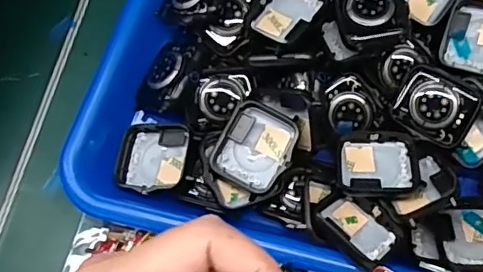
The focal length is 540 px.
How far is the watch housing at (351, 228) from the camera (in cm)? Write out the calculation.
Endpoints: (324, 204), (387, 255)
Real size ≈ 4.0 cm
Size in the image = √((387 - 324)² + (255 - 204)²) = 81 px
Depth = focal length · real size / size in the image = 540 · 4.0 / 81 = 26.7 cm
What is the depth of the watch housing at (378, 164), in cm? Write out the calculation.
Endpoints: (337, 164), (418, 164)
Real size ≈ 4.2 cm
Size in the image = 418 - 337 = 81 px
Depth = focal length · real size / size in the image = 540 · 4.2 / 81 = 28.0 cm
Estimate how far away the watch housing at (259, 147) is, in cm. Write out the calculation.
Endpoints: (275, 110), (235, 186)
Real size ≈ 4.3 cm
Size in the image = √((275 - 235)² + (186 - 110)²) = 86 px
Depth = focal length · real size / size in the image = 540 · 4.3 / 86 = 27.0 cm
